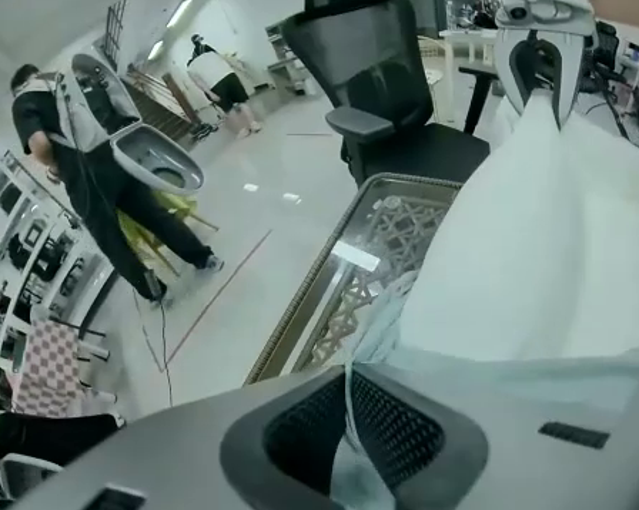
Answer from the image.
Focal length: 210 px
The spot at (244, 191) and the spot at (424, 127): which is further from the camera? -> the spot at (244, 191)
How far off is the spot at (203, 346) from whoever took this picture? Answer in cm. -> approximately 118.5 cm
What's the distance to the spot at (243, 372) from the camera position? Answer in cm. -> approximately 101.6 cm
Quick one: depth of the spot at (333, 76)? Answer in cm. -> approximately 62.3 cm
